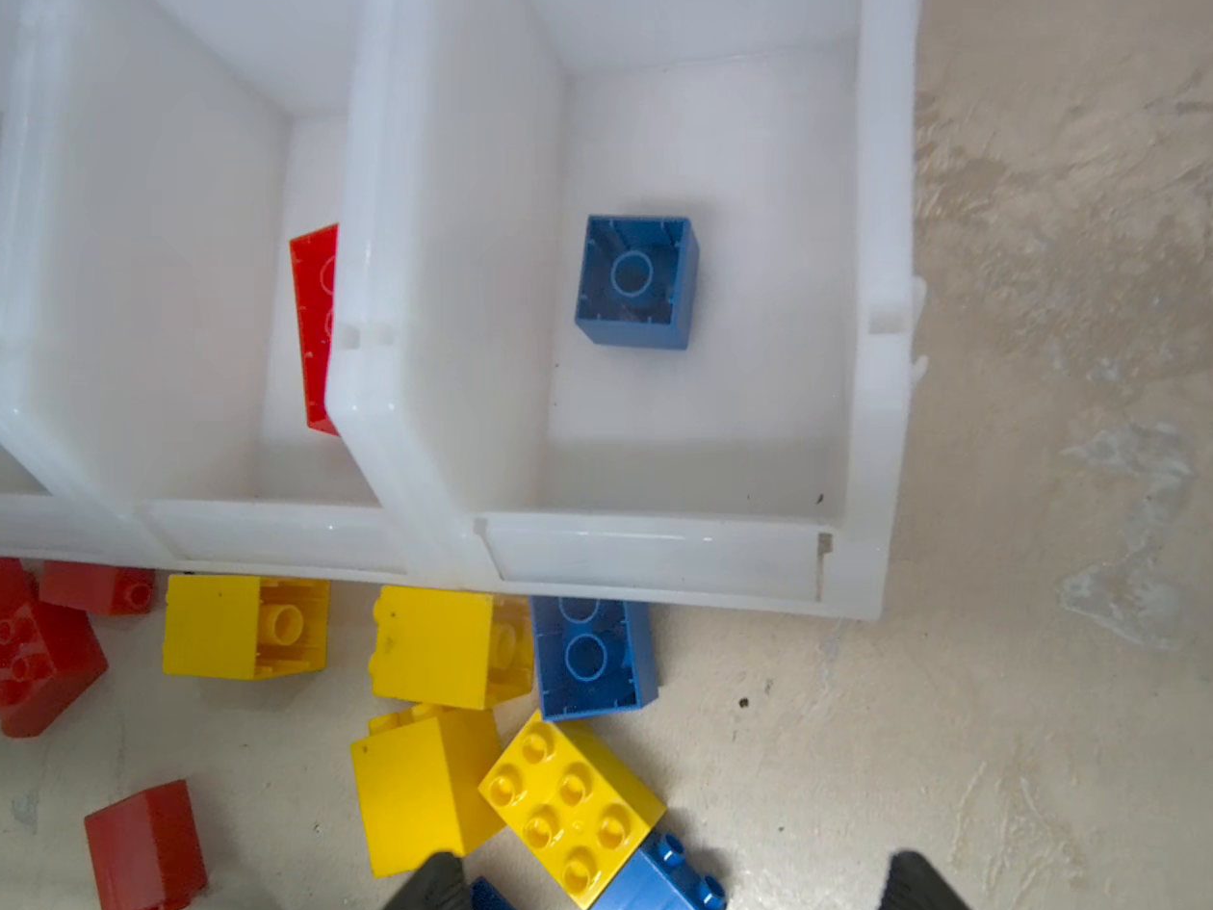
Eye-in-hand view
Which way, left or right in the camera view, would the blue brick @ (599, 678) need to slide to close the horizontal gap with the red lego @ (142, 835)?
left

Taking error as where the robot ended minus where it should be, in image x increasing rightward: if it should be at the red lego @ (142, 835) but ended at the blue brick @ (599, 678), is the error negative or positive?
positive

